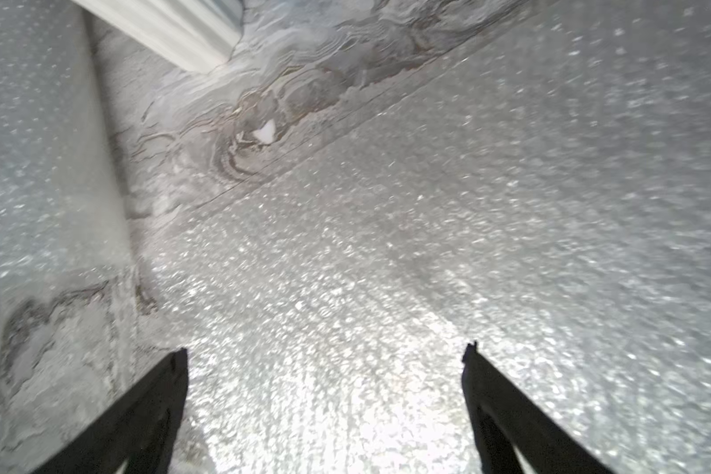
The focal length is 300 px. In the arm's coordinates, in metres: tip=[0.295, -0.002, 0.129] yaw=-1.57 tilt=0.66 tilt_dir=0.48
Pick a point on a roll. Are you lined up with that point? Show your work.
Roll: at (36, 126)
Going straight down, the gripper lands at: (388, 303)
Offset right in the image ≈ -0.293 m
Offset up in the image ≈ 0.129 m
Image right, in the arm's axes = (cos(yaw), sin(yaw)) = (cos(-1.57), sin(-1.57)) = (0.001, -1.000)
Image up, in the arm's axes = (-sin(yaw), cos(yaw)) = (1.000, 0.001)
Move = offset right × image right + offset up × image up = -0.293 × (0.001, -1.000) + 0.129 × (1.000, 0.001) = (0.129, 0.293) m
New position = tip + move = (0.295, -0.002) + (0.129, 0.293) = (0.424, 0.291) m
Distance to move = √(0.129² + 0.293²) = 0.320 m
Lined up (within 0.02 m)? 0.320 ≥ 0.02, so no
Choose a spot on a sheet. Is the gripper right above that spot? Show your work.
Sheet: at (469, 196)
Going straight down, the gripper lands at: (388, 303)
Offset right in the image ≈ 0.052 m
Offset up in the image ≈ 0.067 m
Image right, in the arm's axes = (cos(yaw), sin(yaw)) = (cos(-1.57), sin(-1.57)) = (0.001, -1.000)
Image up, in the arm's axes = (-sin(yaw), cos(yaw)) = (1.000, 0.001)
Move = offset right × image right + offset up × image up = 0.052 × (0.001, -1.000) + 0.067 × (1.000, 0.001) = (0.067, -0.052) m
New position = tip + move = (0.295, -0.002) + (0.067, -0.052) = (0.362, -0.054) m
Distance to move = √(0.067² + (-0.052)²) = 0.085 m
Lined up (within 0.02 m)? 0.085 ≥ 0.02, so no
